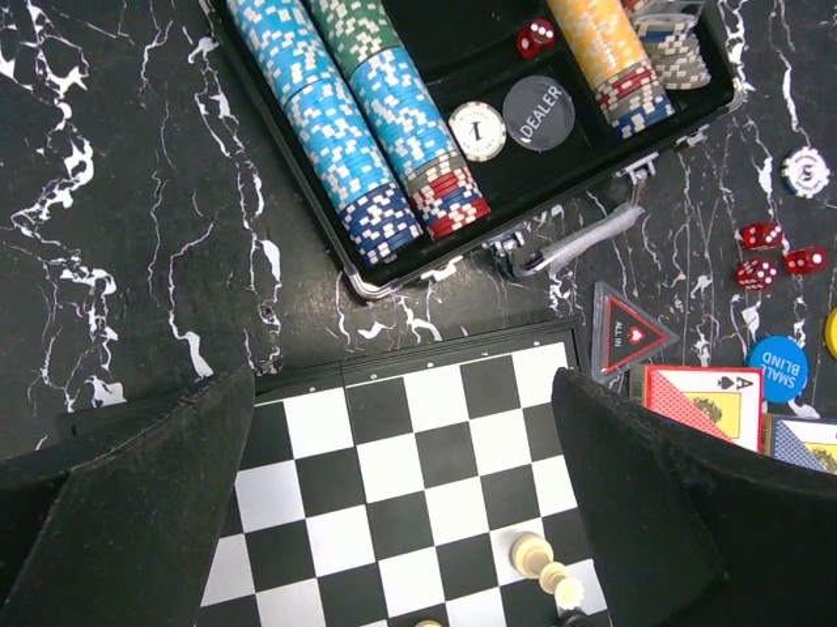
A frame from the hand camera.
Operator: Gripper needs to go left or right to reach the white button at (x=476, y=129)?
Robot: Right.
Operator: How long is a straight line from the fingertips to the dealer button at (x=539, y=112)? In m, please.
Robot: 0.264 m.
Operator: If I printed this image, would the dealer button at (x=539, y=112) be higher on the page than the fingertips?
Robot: Yes.
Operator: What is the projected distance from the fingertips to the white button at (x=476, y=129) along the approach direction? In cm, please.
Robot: 22.9 cm.
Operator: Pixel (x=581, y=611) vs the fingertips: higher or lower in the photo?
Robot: Lower.
